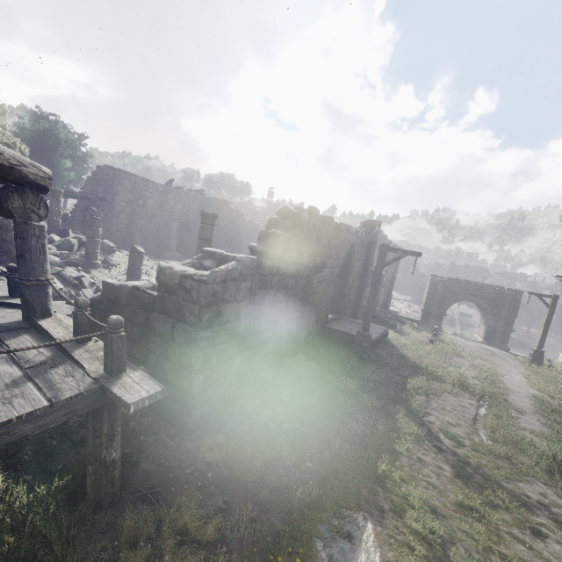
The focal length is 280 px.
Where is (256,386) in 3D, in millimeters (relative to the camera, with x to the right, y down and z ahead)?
(-669, 2933, 7789)

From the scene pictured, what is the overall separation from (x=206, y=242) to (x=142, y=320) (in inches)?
145

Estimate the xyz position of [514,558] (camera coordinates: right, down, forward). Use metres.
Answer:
(3.34, 3.97, 4.02)

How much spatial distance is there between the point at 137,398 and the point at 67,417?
79 centimetres

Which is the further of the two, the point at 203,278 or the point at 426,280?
the point at 426,280

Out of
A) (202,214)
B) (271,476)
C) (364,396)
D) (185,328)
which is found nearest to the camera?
(271,476)

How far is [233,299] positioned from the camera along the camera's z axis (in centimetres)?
590

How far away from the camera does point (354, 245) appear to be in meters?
14.5

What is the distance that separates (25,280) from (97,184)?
951 inches

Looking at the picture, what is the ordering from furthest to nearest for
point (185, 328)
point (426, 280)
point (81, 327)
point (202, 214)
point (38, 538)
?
point (426, 280) → point (202, 214) → point (185, 328) → point (81, 327) → point (38, 538)

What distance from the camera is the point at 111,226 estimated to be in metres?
22.8

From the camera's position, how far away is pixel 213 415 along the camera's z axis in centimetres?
618

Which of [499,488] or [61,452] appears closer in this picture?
[61,452]

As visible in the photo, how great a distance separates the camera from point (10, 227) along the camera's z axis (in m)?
10.1

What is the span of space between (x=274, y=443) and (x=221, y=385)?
63.0 inches

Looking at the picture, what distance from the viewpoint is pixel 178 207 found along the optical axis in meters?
28.5

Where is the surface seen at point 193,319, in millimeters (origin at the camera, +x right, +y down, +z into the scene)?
(-1665, 728, 5355)

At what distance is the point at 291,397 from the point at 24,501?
5.30m

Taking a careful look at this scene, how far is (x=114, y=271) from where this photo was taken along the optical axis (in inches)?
551

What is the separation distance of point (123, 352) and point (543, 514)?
7656mm

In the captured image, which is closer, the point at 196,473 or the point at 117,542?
the point at 117,542

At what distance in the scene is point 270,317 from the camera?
8.24 meters

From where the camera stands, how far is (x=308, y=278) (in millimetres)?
10094
